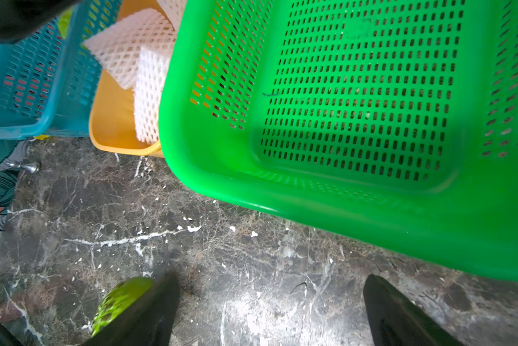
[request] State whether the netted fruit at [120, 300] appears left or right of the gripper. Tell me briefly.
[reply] Left, as far as I can tell.
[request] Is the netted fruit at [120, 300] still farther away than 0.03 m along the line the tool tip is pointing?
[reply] yes
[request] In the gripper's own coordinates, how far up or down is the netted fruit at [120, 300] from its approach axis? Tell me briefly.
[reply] Go 0.109 m down.
